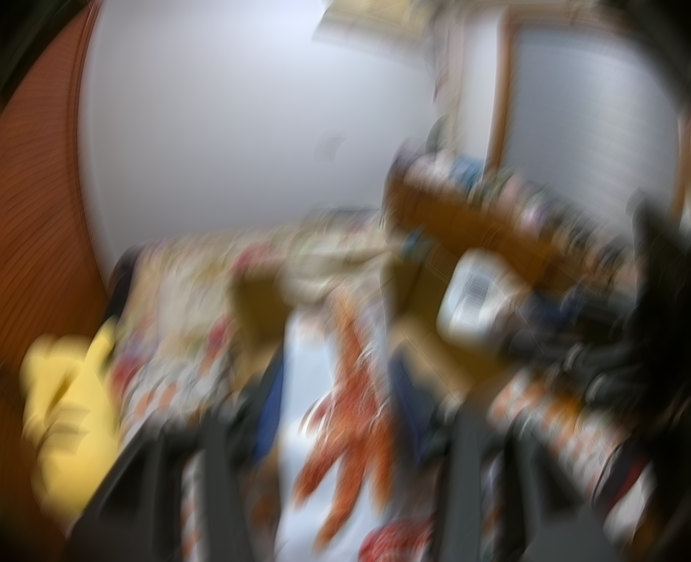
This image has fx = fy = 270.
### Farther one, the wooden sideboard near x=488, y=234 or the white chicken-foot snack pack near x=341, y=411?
the wooden sideboard

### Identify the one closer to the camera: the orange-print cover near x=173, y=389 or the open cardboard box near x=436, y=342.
the orange-print cover

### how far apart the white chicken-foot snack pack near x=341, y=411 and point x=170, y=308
89.9 centimeters

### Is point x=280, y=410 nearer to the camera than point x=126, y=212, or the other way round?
point x=280, y=410

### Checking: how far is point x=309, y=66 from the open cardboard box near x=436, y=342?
202.2 centimeters

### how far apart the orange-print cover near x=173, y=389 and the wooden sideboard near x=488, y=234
164.4 centimeters

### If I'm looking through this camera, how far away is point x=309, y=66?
142.9 centimeters

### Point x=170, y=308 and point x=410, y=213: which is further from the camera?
point x=410, y=213

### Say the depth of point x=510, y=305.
14.7 centimeters

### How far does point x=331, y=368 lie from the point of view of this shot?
11.5 centimeters

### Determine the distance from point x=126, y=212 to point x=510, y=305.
223.5 centimeters

